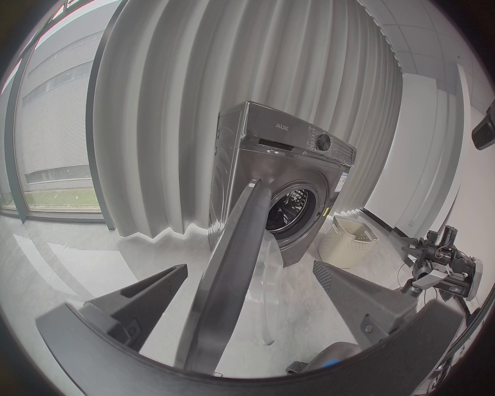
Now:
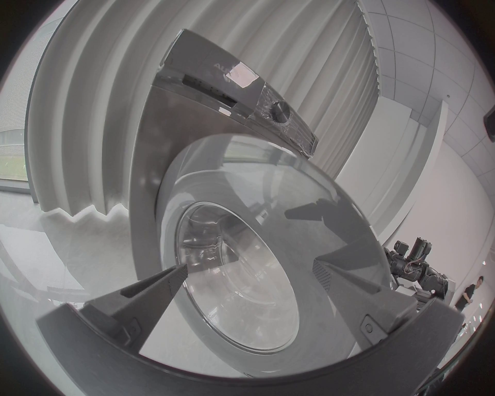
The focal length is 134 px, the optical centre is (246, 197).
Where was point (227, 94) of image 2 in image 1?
[287, 143]
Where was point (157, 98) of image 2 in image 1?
[244, 157]
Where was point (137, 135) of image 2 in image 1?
[233, 182]
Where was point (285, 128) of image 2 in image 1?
[329, 152]
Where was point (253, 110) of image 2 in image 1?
[305, 149]
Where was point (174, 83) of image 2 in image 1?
[253, 145]
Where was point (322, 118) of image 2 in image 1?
[356, 116]
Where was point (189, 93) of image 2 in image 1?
[263, 149]
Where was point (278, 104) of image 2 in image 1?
[321, 137]
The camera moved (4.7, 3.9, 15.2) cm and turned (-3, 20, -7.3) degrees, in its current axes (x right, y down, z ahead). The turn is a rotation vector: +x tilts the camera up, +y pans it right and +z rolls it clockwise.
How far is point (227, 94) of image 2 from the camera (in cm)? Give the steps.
Same point in image 1: (287, 143)
Lens distortion: too large to triangulate
Estimated depth ≈ 22.4 cm
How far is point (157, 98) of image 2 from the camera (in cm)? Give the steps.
Same point in image 1: (244, 157)
Lens distortion: too large to triangulate
Estimated depth ≈ 17.2 cm
